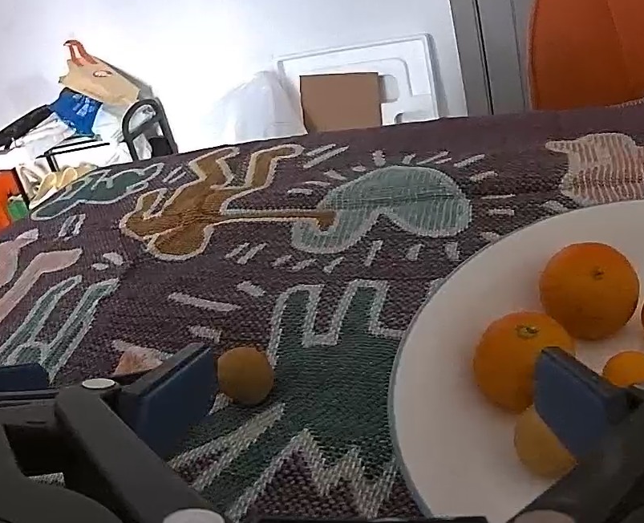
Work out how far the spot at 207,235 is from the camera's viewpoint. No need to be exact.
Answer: The spot at 207,235 is at a depth of 41cm.
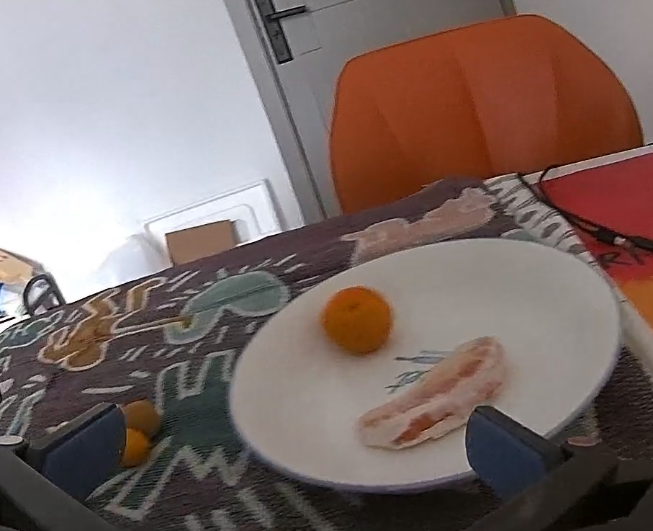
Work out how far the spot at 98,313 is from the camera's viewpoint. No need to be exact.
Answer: The spot at 98,313 is at a depth of 55cm.
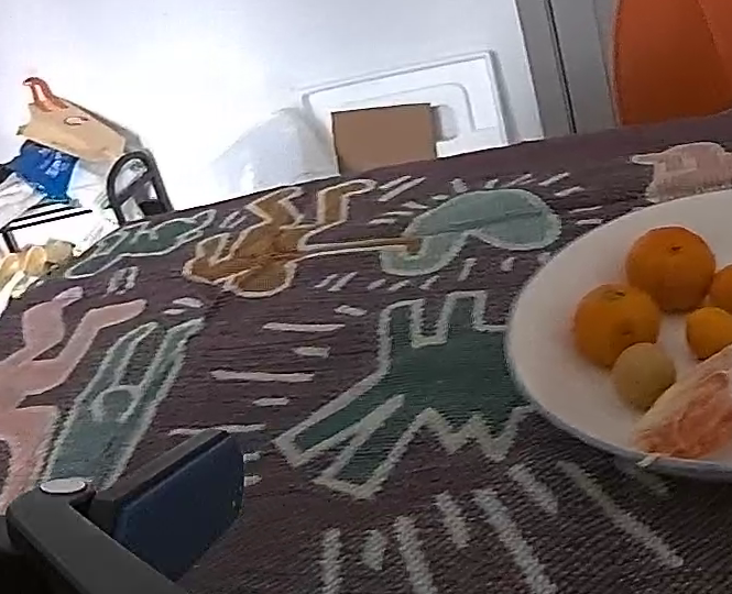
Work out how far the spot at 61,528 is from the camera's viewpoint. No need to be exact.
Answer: The spot at 61,528 is at a depth of 8cm.
